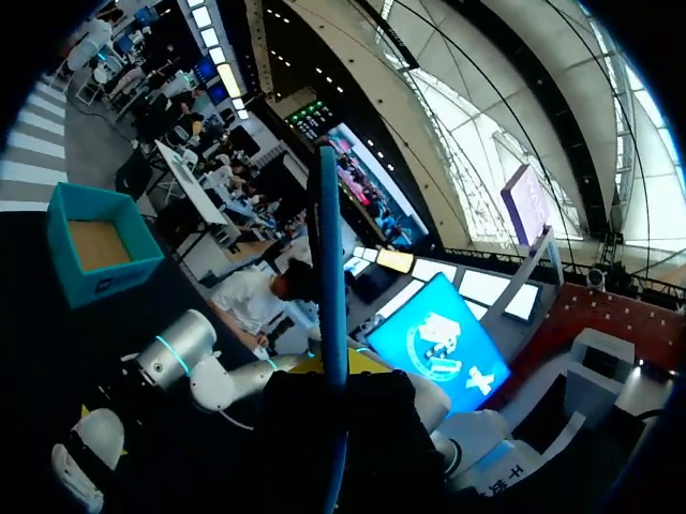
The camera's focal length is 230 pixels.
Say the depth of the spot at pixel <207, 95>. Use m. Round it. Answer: Roughly 4.23 metres.
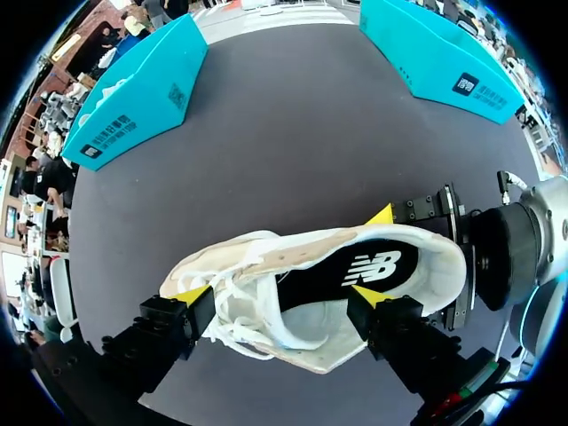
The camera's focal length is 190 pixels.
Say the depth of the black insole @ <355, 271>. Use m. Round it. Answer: Roughly 0.16 metres.
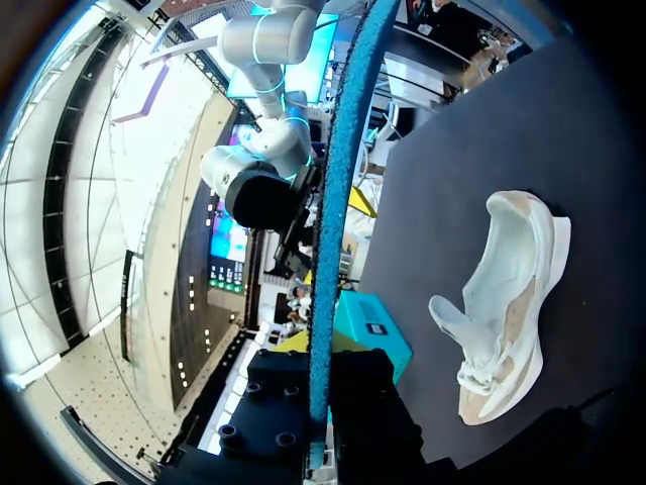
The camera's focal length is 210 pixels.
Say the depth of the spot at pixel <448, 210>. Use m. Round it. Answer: Roughly 0.41 metres.
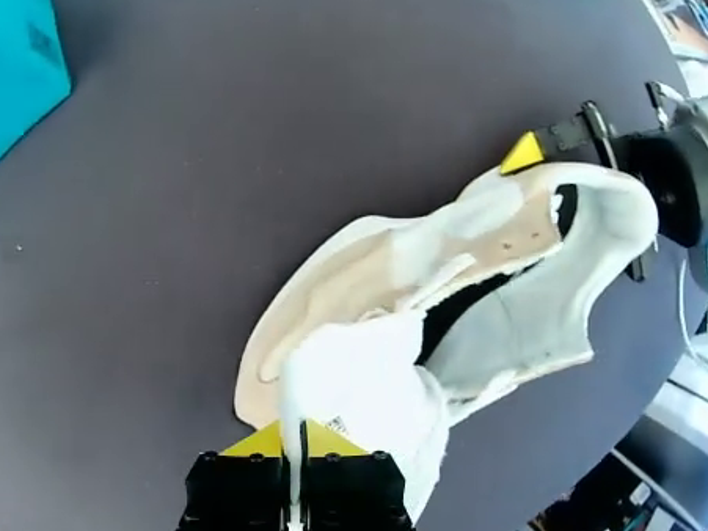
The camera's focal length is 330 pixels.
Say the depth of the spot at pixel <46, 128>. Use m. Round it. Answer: Roughly 0.16 metres.
